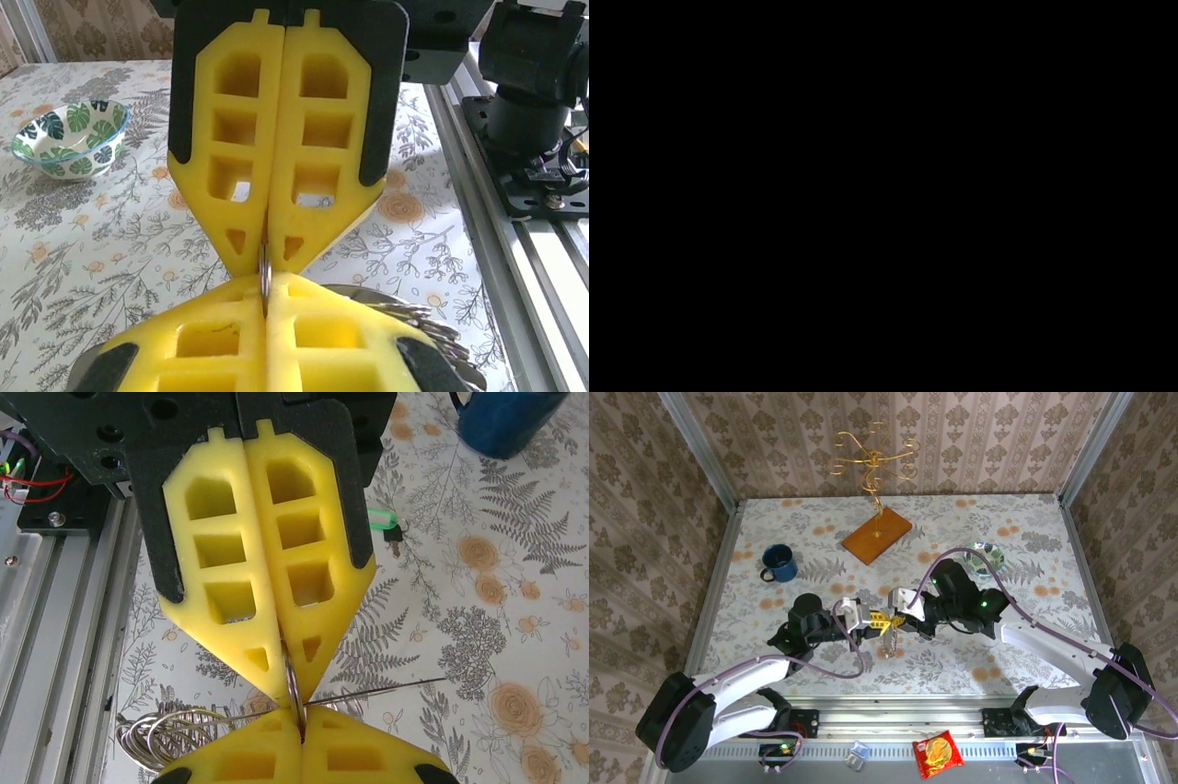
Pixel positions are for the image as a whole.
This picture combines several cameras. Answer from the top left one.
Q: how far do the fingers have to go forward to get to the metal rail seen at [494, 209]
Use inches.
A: 8.9 in
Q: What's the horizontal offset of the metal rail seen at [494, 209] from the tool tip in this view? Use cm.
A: right 20.2 cm
